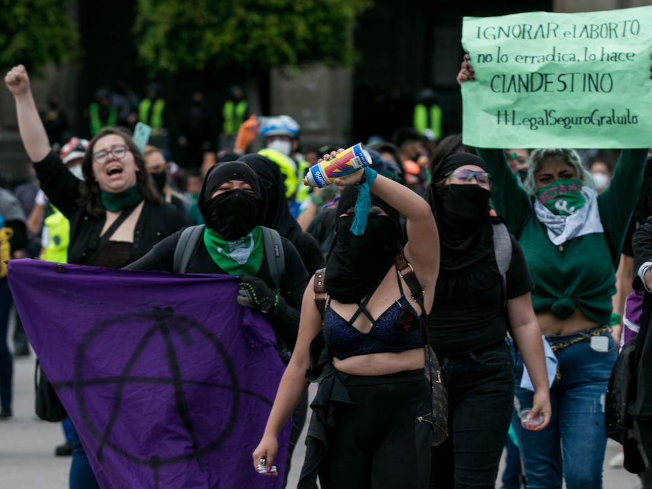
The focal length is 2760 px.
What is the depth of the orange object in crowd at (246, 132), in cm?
2131.2
